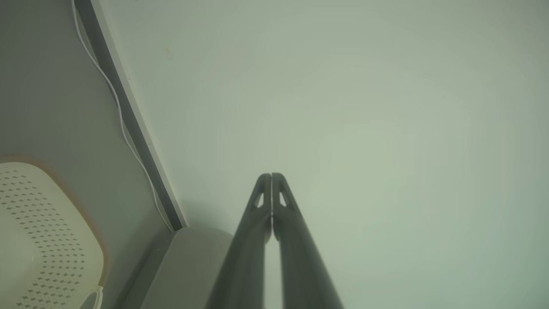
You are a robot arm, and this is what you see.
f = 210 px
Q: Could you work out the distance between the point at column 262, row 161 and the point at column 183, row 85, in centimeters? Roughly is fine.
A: 34 centimeters
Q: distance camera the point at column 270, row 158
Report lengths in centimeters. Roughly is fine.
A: 74 centimeters
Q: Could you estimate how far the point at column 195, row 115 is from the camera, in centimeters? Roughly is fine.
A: 67 centimeters
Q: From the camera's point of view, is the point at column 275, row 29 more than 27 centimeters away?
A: Yep
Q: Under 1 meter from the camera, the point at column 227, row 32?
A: Yep
